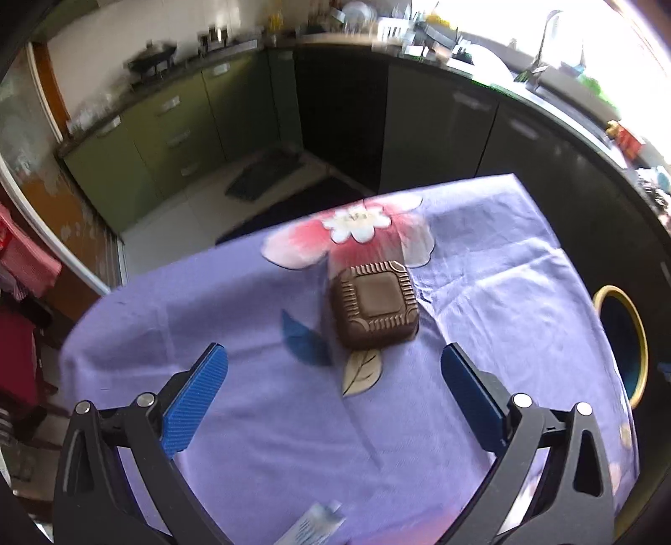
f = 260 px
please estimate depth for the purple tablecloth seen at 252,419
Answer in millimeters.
172 millimeters

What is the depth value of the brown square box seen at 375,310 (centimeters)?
18.7 centimeters

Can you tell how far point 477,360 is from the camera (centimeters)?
18.8 centimeters

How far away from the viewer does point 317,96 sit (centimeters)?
102.8 centimeters

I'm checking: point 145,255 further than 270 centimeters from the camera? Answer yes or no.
no

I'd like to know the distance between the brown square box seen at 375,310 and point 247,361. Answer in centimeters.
11.2 centimeters

